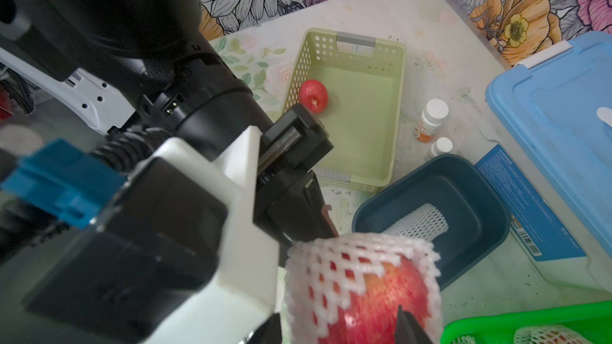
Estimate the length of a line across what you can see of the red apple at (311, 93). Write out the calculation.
True size ≈ 6.1 cm
Edge pixels: (301, 85), (326, 105)
Apparent size = √((326 − 301)² + (105 − 85)²) = 32 px
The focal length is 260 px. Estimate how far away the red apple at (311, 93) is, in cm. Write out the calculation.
Depth = focal length × true size / apparent size = 260 × 6.1 / 32 = 49.6 cm
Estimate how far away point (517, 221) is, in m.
0.438
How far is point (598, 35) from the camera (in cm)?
39.4
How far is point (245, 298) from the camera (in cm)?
6.6
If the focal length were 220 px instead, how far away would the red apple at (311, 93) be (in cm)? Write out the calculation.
Depth = focal length × true size / apparent size = 220 × 6.1 / 32 = 41.9 cm
